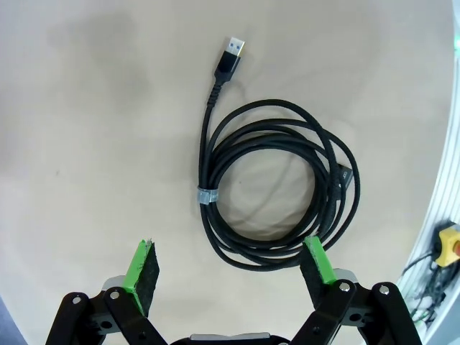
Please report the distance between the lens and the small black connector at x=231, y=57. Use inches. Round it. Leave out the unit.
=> 7
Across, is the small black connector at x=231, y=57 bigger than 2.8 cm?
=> nope
